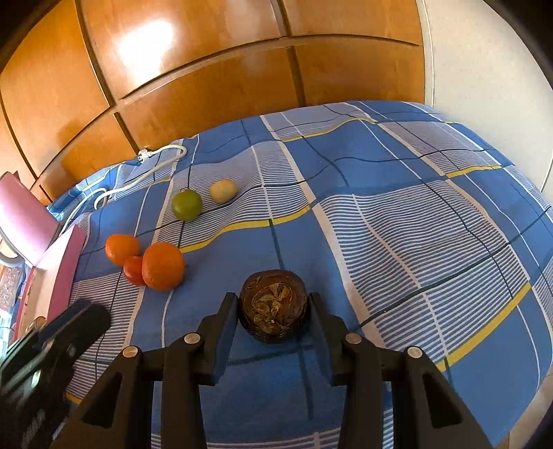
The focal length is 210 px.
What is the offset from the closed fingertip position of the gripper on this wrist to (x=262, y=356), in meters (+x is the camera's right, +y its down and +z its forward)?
(-0.006, 0.029, -0.021)

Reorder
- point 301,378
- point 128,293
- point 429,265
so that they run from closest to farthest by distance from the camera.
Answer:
point 301,378 < point 429,265 < point 128,293

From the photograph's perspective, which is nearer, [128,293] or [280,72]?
[128,293]

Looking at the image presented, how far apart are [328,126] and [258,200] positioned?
0.20 meters

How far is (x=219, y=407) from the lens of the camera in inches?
3.58

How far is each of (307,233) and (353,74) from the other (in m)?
0.45

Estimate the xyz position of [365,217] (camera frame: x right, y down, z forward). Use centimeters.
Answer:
(7.5, -1.9, 16.0)

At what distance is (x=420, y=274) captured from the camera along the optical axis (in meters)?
0.12

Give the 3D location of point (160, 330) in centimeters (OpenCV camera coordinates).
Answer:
(-8.2, 6.6, 13.2)

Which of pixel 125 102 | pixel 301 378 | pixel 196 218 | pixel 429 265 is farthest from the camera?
pixel 125 102

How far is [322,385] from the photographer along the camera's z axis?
0.09m

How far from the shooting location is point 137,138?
14.55 inches

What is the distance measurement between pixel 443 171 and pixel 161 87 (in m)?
0.50

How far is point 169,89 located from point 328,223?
0.42 metres

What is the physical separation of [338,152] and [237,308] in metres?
0.20

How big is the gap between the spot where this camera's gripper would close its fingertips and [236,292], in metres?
0.03

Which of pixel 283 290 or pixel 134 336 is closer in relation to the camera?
pixel 283 290

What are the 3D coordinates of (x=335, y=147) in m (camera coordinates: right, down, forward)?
(0.076, -0.114, 0.232)

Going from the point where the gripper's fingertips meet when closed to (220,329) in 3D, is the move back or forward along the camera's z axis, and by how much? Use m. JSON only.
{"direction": "back", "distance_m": 0.045}

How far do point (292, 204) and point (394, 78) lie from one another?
1.633ft

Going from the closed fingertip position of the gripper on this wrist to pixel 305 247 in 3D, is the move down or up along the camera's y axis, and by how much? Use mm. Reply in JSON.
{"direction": "up", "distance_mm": 32}

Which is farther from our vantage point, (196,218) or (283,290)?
(196,218)

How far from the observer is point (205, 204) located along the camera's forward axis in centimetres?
22.4

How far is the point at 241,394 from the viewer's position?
9.5 centimetres

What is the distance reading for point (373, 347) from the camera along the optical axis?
0.227ft

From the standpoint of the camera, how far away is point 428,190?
6.52 inches

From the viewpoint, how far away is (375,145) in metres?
0.23
